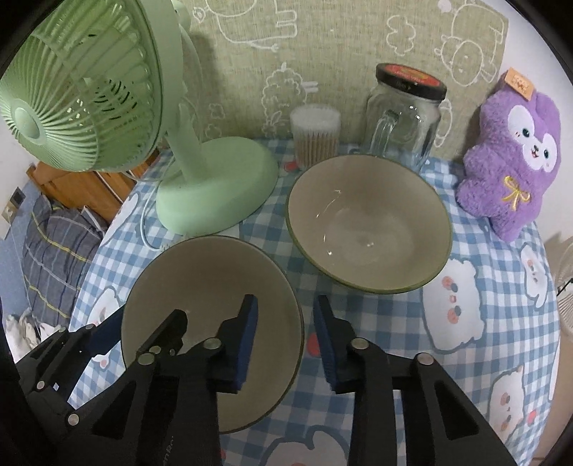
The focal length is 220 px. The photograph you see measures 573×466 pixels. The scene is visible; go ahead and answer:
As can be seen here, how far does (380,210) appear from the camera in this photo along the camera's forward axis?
0.599 feet

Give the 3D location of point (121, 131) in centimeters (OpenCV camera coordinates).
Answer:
(-9.9, -6.9, 9.3)

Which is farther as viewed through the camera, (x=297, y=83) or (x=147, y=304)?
(x=297, y=83)

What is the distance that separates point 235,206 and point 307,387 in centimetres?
19.1

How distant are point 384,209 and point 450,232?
66mm

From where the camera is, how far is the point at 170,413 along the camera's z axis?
52 millimetres

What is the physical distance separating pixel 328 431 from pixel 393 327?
0.10m

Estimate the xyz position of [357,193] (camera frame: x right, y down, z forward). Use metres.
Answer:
(0.065, -0.046, 0.184)

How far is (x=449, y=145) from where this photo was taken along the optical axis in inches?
9.11

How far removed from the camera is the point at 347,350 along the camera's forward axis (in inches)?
2.98

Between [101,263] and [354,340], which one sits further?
[101,263]

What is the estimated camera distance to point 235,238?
141mm

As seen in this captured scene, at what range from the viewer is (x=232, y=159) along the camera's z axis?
264 millimetres

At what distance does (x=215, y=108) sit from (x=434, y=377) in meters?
0.37

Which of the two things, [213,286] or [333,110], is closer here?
[213,286]

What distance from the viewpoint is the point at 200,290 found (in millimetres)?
156

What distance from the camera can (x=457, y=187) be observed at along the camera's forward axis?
220 millimetres
